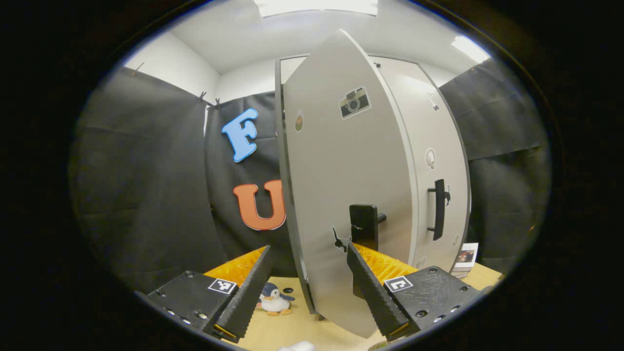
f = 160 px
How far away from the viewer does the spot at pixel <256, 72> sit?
44.4 inches
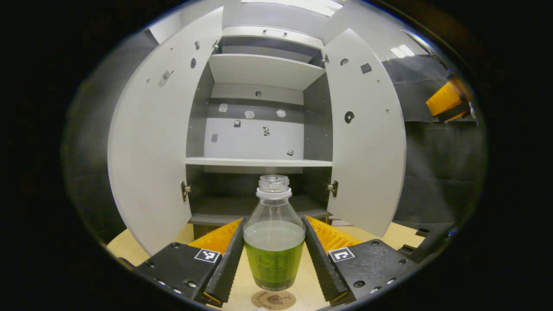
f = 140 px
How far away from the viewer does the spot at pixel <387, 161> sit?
9.0 inches
